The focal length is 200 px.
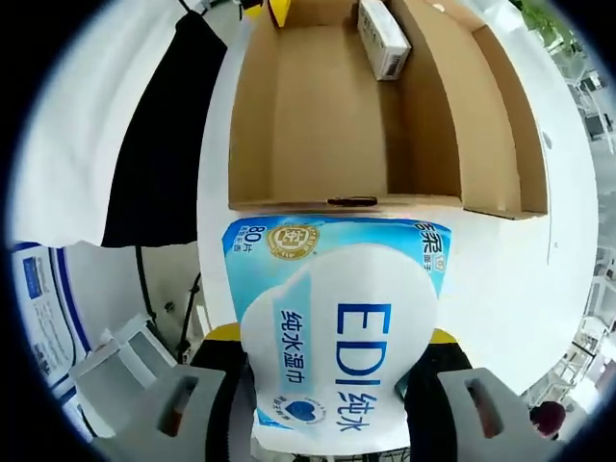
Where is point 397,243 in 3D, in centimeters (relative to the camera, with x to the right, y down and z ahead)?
(2.6, 0.3, 6.8)

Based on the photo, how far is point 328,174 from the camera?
198 mm

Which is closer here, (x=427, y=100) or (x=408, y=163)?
(x=427, y=100)

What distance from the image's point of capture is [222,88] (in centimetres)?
19.7

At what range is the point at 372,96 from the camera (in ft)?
0.613

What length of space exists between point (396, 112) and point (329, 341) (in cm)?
22.9

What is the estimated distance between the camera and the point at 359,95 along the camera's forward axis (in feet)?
0.615

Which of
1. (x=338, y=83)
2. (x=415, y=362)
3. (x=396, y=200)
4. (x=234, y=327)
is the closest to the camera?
(x=415, y=362)

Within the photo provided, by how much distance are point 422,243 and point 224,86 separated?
0.297 m

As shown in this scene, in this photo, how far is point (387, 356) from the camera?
61 millimetres

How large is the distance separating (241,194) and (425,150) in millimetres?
160

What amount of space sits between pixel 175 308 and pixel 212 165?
1.303 meters

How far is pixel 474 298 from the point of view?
0.683 feet

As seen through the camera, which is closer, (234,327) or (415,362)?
(415,362)

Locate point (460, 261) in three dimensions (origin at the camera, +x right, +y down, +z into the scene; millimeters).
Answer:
(167, 31, 204)

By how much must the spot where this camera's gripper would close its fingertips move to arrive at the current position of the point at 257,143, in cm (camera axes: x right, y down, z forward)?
(-6.8, -13.5, 2.9)

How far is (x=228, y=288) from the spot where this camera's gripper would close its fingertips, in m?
0.154

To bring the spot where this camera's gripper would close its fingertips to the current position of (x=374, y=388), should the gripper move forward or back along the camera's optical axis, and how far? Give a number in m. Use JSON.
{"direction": "back", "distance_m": 0.067}

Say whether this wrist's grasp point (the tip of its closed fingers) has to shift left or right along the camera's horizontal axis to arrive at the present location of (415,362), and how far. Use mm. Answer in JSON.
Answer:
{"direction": "right", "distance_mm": 25}

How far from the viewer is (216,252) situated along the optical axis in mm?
216

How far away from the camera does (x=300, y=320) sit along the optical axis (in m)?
0.064

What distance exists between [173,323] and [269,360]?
151.7cm

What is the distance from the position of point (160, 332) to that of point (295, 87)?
5.677 ft

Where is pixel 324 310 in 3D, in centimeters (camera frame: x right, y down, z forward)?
(0.1, 2.4, 6.3)

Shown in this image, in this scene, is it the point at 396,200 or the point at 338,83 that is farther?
the point at 338,83

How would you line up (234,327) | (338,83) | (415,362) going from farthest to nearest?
(338,83), (234,327), (415,362)

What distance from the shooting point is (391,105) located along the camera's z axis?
0.612 feet
